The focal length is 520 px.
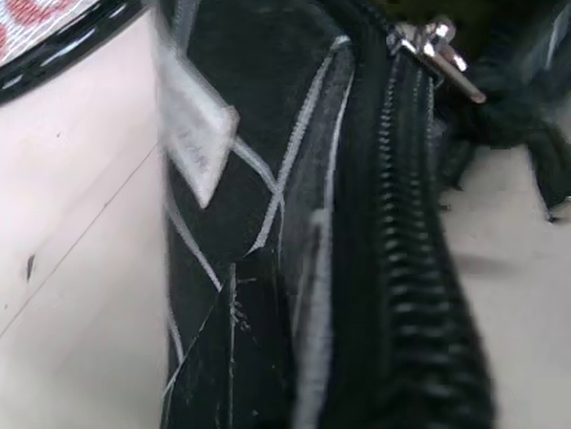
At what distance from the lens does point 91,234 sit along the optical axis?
216 mm

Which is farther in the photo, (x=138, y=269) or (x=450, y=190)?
(x=138, y=269)

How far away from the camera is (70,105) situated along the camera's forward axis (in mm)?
298

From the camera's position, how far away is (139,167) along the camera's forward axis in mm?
235

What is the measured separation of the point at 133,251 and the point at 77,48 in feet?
0.62

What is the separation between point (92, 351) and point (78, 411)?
0.071ft

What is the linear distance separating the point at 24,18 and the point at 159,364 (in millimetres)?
344

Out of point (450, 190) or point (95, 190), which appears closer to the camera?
point (450, 190)

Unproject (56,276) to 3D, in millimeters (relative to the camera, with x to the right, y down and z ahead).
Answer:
(-95, 26, 205)

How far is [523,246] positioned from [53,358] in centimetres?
15.8

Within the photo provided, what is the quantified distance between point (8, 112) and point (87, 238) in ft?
0.54

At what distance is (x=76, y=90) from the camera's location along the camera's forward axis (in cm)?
30.9

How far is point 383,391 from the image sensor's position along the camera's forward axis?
0.06 m

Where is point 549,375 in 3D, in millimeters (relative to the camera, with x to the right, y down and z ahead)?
(62, 38, 123)

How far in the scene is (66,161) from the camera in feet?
0.85

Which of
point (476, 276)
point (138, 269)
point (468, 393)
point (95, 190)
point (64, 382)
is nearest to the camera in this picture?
point (468, 393)

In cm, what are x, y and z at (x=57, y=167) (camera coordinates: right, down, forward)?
(-11.9, -2.5, 26.0)

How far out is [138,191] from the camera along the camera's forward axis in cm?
22.3

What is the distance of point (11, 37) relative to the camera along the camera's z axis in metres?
0.37

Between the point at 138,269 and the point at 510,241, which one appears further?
the point at 138,269

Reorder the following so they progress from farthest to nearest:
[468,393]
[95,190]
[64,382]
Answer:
1. [95,190]
2. [64,382]
3. [468,393]

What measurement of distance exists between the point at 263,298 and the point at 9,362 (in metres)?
0.15

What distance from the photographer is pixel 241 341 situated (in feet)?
0.23
